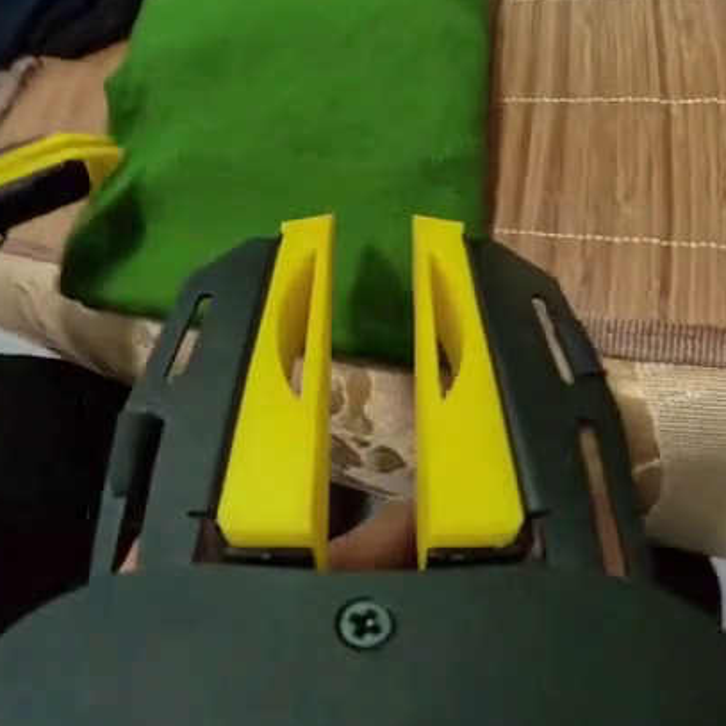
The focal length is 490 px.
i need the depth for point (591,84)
192 millimetres
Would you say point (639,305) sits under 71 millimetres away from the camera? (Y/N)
N
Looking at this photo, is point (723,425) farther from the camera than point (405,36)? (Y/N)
N
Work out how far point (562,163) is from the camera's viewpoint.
196 millimetres
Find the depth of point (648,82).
179 millimetres
